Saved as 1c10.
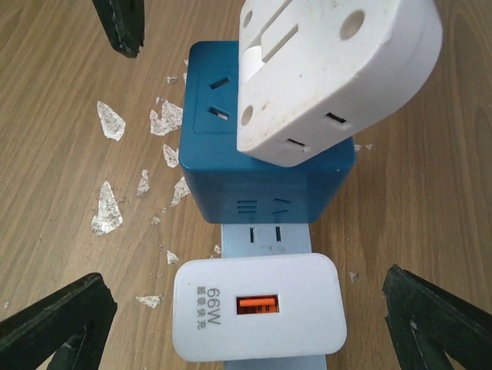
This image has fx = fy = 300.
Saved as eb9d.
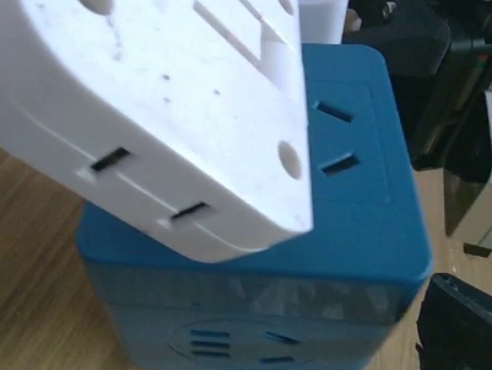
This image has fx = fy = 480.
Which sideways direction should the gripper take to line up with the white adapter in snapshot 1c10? Right.
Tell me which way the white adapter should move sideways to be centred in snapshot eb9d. Right.
